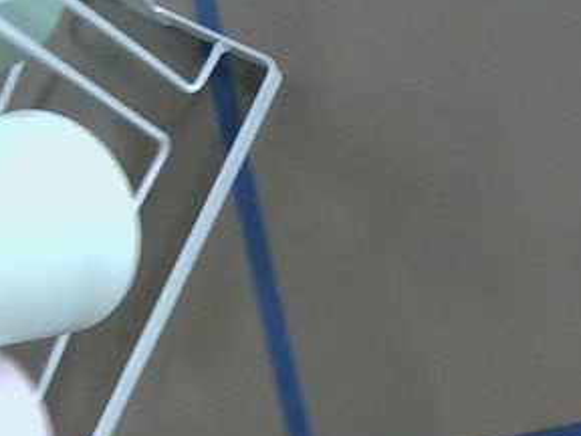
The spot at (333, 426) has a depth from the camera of 37.3 centimeters.
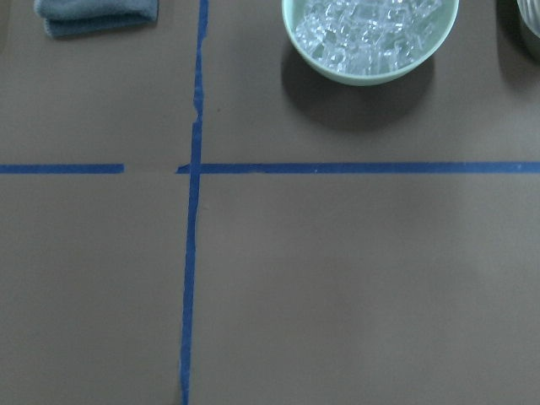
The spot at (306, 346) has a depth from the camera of 33.7 centimeters.
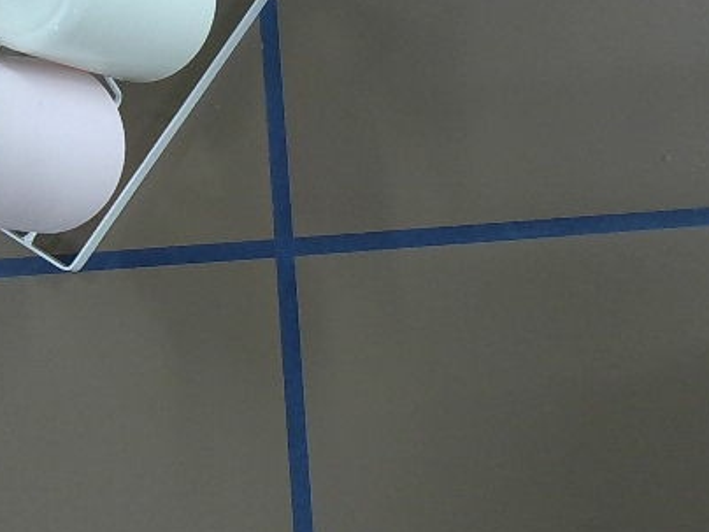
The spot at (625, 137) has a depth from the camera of 44.2 centimeters.
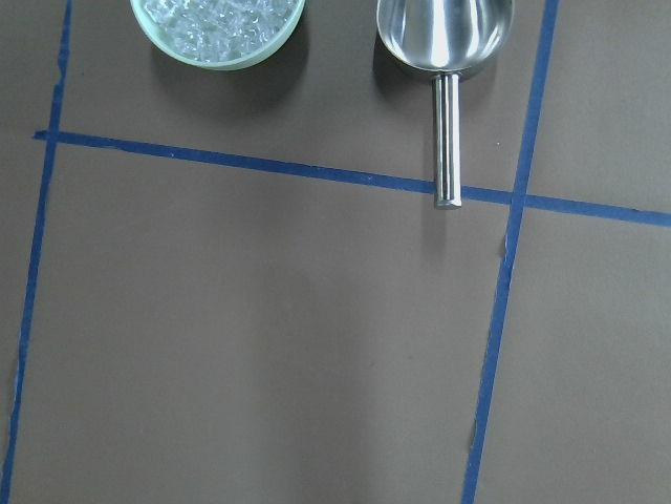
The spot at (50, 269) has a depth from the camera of 42.9 centimeters.
